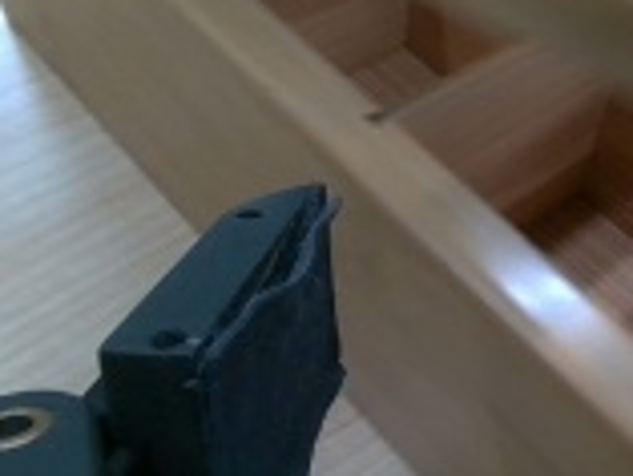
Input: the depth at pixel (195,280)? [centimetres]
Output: ~7.9 centimetres.
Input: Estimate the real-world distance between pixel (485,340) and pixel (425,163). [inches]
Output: ~1.2 inches.
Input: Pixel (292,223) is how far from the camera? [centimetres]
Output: ~8.8 centimetres.
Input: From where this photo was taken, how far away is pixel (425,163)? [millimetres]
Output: ~138 millimetres.
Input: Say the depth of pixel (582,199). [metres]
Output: ~0.227 metres.
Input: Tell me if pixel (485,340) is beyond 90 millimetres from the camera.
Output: Yep.
